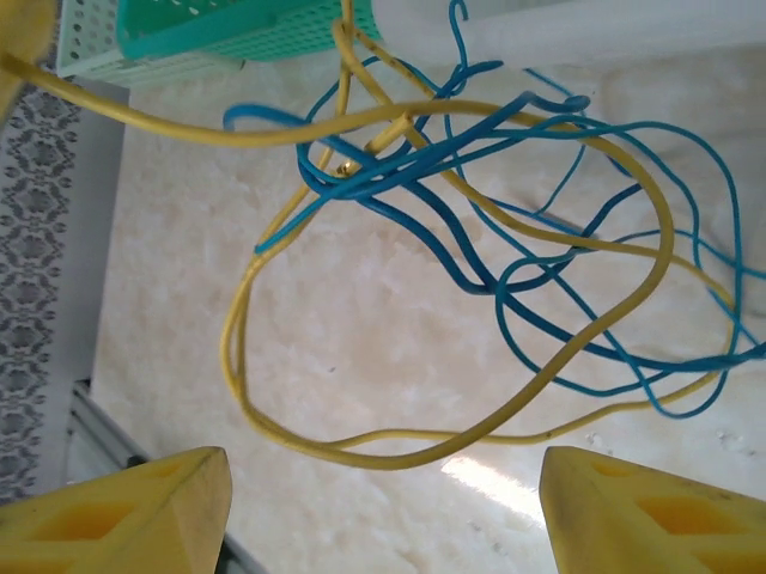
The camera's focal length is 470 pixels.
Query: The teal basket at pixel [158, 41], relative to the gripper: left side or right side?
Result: left
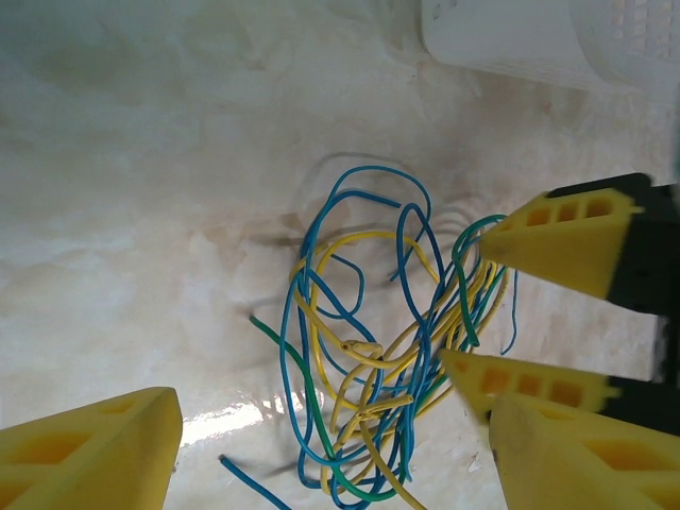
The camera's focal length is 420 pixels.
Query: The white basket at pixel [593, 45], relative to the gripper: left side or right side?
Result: right
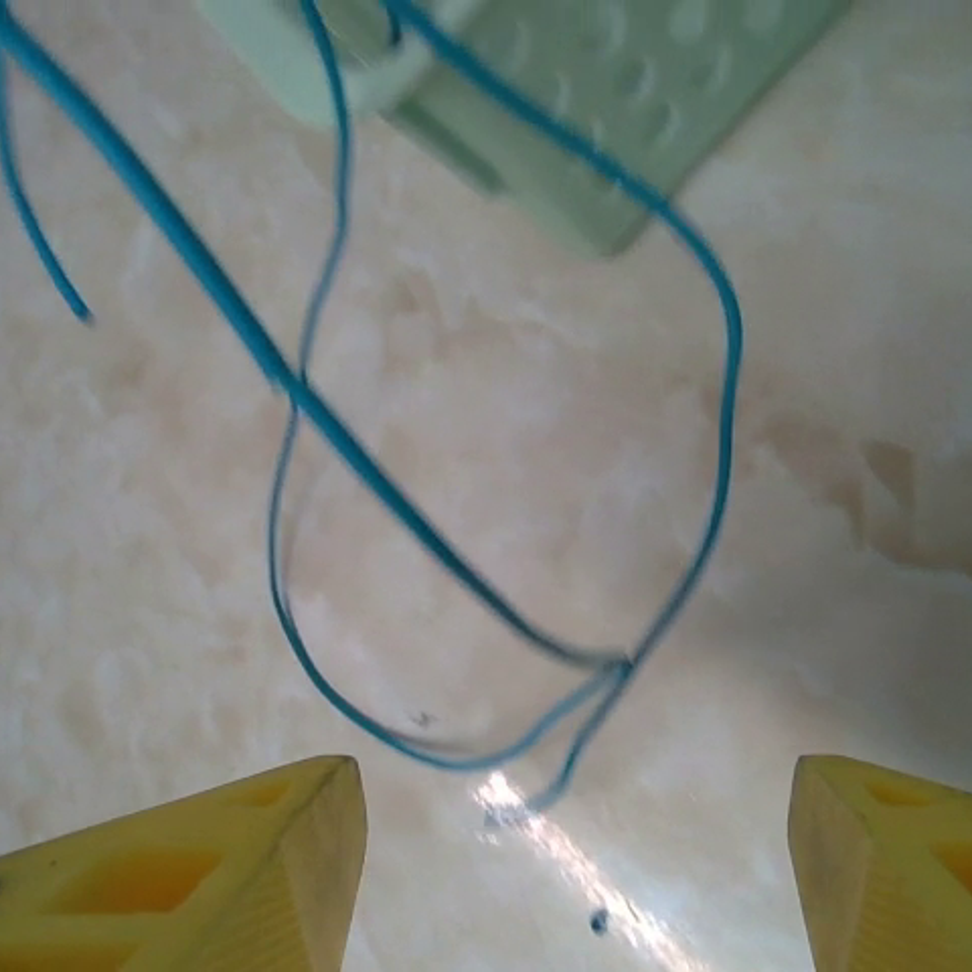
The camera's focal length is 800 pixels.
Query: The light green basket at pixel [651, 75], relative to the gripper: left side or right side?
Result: right
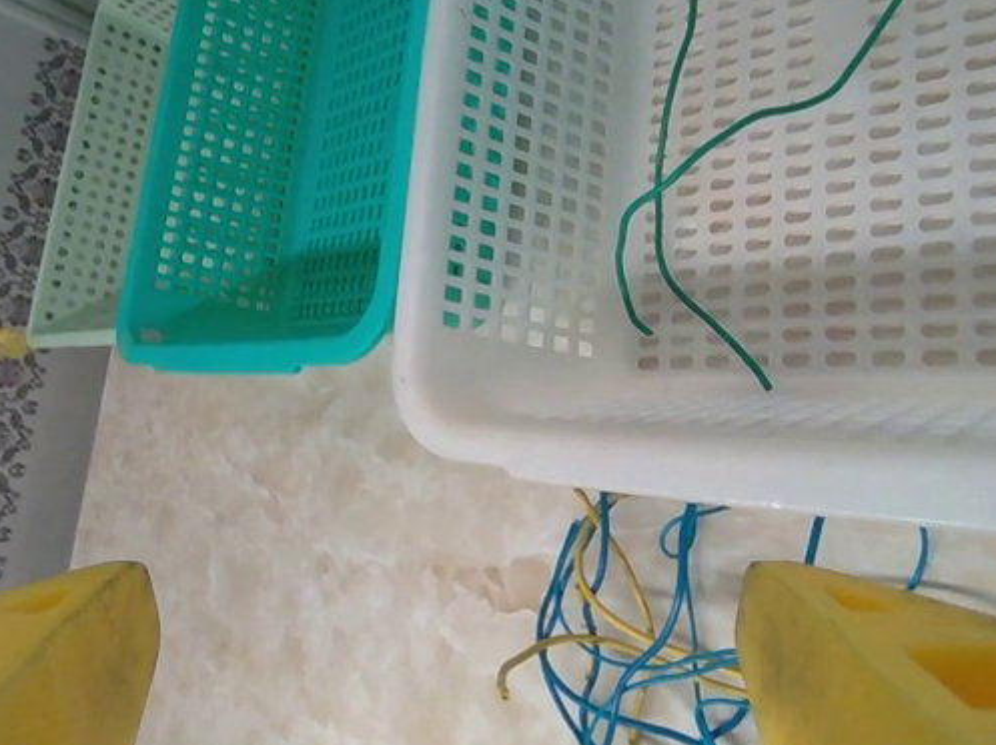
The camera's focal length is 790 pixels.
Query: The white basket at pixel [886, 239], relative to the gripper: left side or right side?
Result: right
